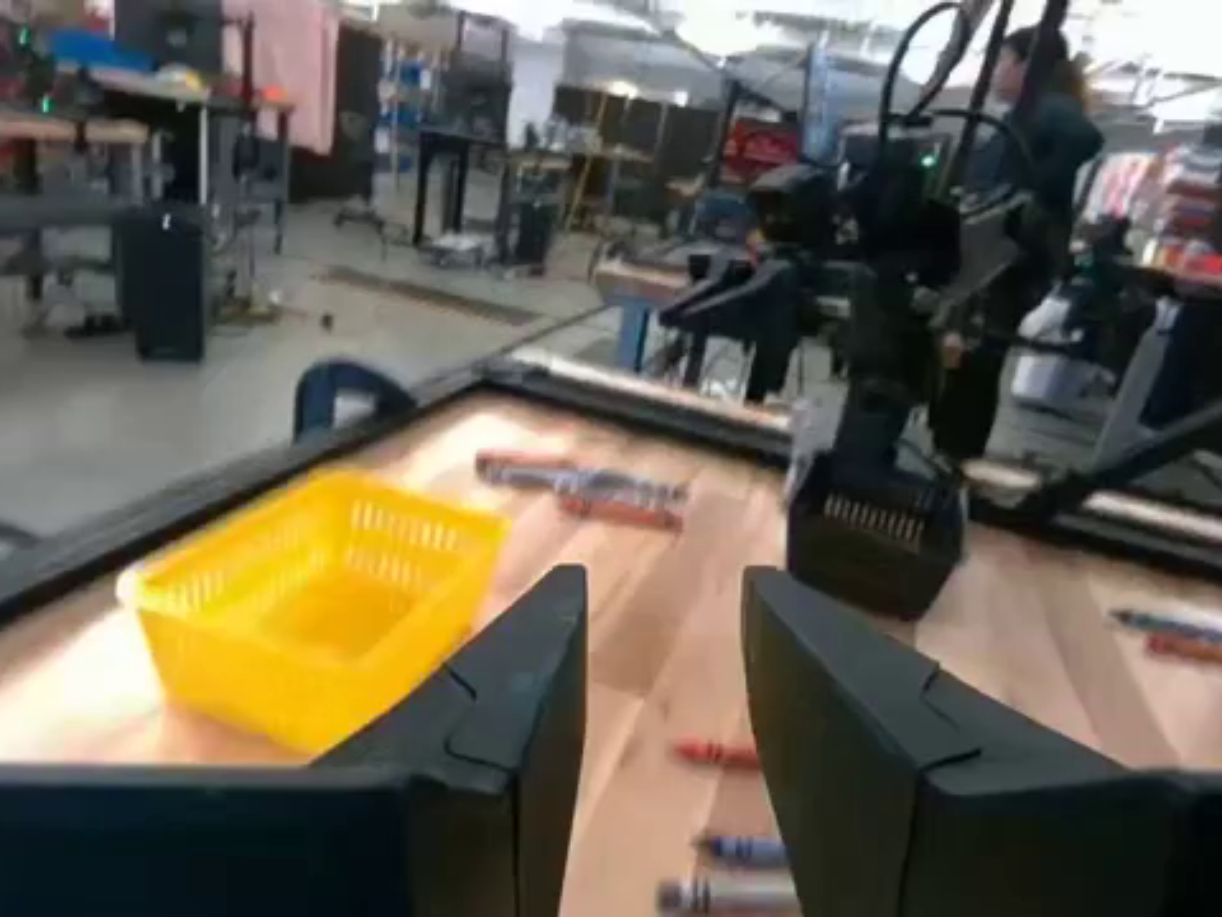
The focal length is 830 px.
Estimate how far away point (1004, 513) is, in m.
0.69
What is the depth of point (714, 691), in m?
0.42
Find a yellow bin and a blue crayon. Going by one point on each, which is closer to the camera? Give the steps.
Yellow bin: pixel (306, 607), depth ≈ 42.2 cm
Blue crayon: pixel (742, 852), depth ≈ 32.1 cm
Comparison: 32.1 < 42.2
Answer: blue crayon
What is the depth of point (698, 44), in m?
4.62
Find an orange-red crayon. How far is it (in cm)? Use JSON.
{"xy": [703, 752], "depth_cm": 37.2}
